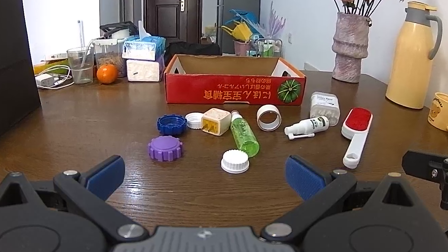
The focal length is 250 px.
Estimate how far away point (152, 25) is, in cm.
482.0
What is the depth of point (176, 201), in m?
0.288
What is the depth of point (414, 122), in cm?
48.0
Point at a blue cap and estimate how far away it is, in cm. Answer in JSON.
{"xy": [170, 125], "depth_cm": 45.8}
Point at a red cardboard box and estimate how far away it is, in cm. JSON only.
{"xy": [194, 79], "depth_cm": 55.0}
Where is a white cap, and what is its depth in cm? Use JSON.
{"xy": [234, 161], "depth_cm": 34.1}
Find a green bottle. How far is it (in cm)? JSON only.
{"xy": [247, 143], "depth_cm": 37.2}
